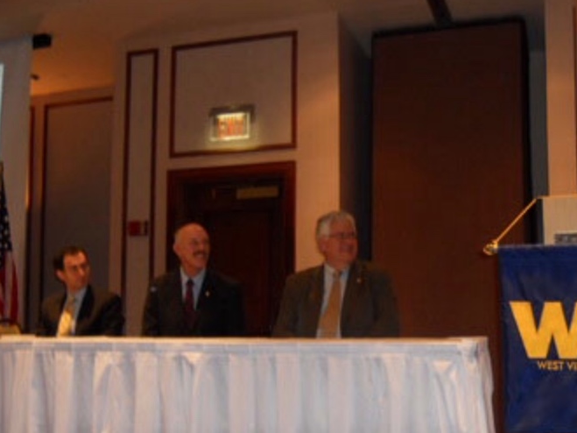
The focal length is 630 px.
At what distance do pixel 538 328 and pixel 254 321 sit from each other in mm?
3530

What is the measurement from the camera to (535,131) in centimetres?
522

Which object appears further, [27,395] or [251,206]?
[251,206]

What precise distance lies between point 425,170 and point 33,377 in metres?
3.37

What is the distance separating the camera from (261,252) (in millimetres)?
5117

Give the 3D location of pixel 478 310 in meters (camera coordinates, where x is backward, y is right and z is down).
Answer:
(-4.60, 1.42, 0.70)

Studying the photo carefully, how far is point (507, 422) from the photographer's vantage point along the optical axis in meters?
1.70

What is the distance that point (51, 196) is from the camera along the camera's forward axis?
267 inches

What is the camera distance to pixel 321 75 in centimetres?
498

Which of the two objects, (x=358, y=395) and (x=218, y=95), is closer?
(x=358, y=395)

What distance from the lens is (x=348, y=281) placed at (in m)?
2.88

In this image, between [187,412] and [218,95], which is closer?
[187,412]

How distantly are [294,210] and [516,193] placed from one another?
1673 millimetres

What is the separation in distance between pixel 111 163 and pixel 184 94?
1165mm

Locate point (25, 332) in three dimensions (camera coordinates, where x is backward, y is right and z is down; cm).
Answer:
(-602, -244, 109)

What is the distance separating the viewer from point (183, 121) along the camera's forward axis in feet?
17.7

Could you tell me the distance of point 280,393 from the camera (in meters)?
1.92

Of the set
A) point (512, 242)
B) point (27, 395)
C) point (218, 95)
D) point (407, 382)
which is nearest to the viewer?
point (407, 382)

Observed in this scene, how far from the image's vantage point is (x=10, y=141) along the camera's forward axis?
5423mm

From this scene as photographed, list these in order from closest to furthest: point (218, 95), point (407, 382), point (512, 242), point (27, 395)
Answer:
point (407, 382)
point (27, 395)
point (512, 242)
point (218, 95)

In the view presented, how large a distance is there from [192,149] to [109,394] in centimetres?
339

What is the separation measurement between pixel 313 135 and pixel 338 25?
2.82ft

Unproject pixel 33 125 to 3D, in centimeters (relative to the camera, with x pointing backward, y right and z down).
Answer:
(-693, -265, -93)
